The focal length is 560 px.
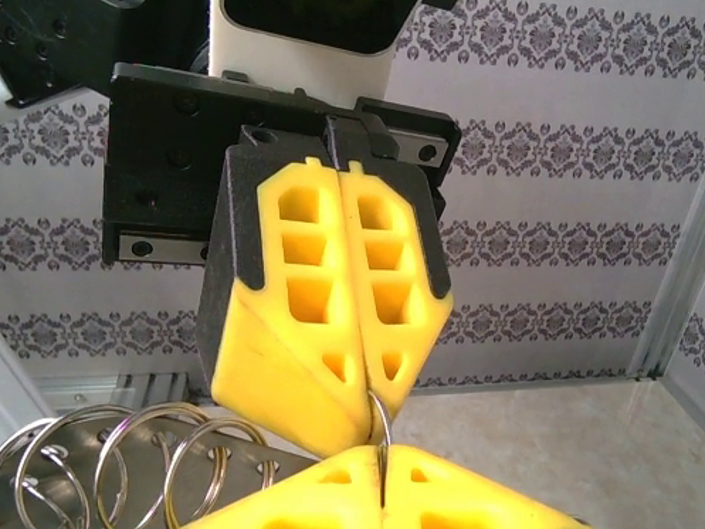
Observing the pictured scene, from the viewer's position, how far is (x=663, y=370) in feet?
2.874

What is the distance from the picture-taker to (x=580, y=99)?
67.0 cm

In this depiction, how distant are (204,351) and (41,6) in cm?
15.7

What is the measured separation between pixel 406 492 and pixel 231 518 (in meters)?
0.023

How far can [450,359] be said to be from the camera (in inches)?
33.46

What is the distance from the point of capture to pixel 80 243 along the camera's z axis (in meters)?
0.681

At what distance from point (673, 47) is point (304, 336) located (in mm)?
726

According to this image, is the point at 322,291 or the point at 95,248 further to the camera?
the point at 95,248

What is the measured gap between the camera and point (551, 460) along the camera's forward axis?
27.01 inches

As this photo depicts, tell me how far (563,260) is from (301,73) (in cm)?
70.9

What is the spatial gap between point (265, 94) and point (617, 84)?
65.0 cm

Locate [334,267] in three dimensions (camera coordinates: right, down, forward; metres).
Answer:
(-0.004, 0.001, 0.120)

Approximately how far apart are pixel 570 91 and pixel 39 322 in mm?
725

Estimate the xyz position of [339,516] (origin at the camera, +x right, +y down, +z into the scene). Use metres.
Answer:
(-0.002, 0.032, 0.071)

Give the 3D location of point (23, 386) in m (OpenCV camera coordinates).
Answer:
(-0.236, 0.088, 0.410)

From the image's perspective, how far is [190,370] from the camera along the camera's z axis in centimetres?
79.2

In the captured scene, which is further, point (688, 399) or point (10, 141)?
point (688, 399)

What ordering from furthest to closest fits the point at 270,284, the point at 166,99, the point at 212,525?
1. the point at 166,99
2. the point at 270,284
3. the point at 212,525

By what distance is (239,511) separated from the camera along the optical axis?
72 millimetres

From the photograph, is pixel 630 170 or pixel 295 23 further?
pixel 630 170

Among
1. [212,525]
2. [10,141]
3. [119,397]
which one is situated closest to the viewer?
[212,525]

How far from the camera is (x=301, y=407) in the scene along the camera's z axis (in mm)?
112

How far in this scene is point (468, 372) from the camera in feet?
2.848
